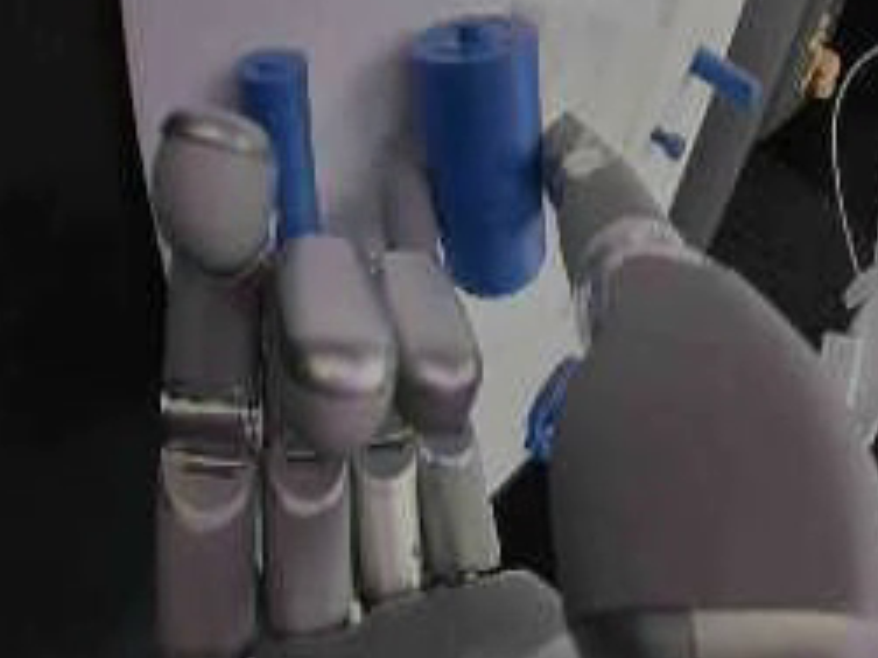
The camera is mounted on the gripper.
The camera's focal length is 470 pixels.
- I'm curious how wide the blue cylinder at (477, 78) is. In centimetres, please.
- Around 3.0 centimeters, I'd say.
